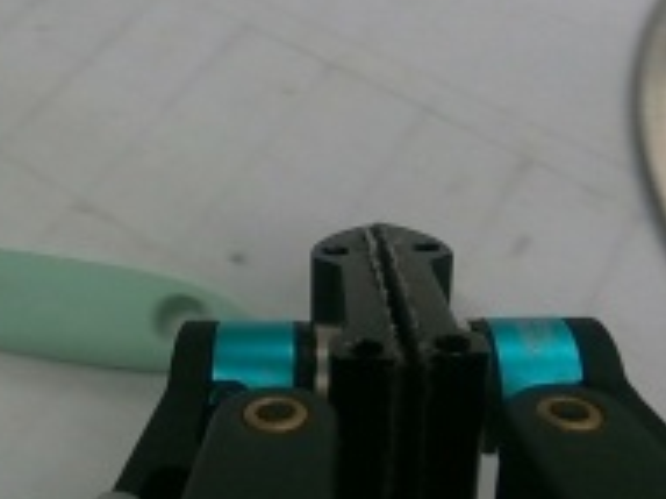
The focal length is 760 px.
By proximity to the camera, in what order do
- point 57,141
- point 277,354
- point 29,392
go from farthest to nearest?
point 57,141
point 29,392
point 277,354

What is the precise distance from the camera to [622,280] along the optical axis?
0.392 feet

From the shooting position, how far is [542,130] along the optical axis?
0.134 metres

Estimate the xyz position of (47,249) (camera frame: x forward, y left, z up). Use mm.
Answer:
(119, 46, 0)

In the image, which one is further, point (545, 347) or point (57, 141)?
point (57, 141)

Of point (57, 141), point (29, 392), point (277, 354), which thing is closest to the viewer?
point (277, 354)

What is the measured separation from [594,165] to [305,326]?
0.228 feet

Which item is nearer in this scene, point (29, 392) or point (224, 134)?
point (29, 392)

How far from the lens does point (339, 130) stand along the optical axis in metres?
0.132

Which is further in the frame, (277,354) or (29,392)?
(29,392)

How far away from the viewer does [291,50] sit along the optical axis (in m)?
0.142

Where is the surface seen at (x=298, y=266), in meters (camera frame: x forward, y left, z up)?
(0.119, 0.006, -0.003)

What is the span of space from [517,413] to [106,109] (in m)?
0.095

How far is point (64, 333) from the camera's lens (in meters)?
0.111

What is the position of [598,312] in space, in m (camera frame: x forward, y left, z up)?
(0.116, -0.040, -0.010)

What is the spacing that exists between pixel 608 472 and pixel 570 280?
0.199 ft

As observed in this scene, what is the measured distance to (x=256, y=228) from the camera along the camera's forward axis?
122mm

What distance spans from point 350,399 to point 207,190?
61 millimetres

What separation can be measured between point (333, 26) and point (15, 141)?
0.062m

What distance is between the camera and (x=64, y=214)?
0.122m

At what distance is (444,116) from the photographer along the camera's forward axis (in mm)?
134

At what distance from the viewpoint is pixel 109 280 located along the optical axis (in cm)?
11.6

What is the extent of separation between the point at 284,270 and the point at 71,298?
3.3 cm
